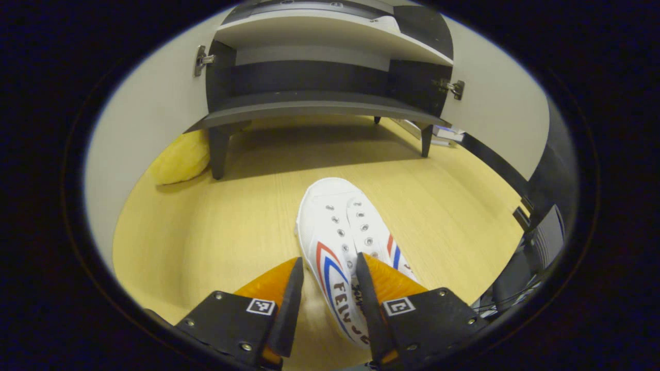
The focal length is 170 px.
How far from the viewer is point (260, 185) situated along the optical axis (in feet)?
0.817

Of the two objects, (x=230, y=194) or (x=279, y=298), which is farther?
(x=230, y=194)

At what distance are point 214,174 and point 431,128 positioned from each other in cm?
47.7

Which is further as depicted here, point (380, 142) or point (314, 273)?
point (380, 142)

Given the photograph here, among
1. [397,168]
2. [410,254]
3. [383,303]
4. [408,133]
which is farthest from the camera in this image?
[408,133]

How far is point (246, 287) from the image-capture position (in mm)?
80

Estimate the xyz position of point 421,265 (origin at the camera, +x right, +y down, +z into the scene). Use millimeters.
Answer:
(113, 110, 160)

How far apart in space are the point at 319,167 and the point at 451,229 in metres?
0.262

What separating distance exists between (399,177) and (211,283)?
0.354m

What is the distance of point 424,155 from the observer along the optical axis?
37.3 centimetres

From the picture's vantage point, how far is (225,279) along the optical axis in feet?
0.427

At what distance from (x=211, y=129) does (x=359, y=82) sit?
447 mm

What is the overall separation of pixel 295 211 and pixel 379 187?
0.468ft

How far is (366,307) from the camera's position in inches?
2.90

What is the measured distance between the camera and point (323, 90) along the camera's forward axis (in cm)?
40.0

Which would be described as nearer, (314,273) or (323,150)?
(314,273)

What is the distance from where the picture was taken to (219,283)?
12.3 centimetres

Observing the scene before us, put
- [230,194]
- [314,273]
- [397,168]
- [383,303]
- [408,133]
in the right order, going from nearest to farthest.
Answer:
[383,303]
[314,273]
[230,194]
[397,168]
[408,133]

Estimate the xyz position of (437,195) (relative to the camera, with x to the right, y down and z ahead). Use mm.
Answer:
(204, 17, 265)

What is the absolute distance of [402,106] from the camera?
1.007 ft

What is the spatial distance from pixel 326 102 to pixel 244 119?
0.127 m

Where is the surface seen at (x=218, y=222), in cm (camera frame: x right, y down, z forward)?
(-15.6, 5.6, 18.7)

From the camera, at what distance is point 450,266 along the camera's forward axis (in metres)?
0.153
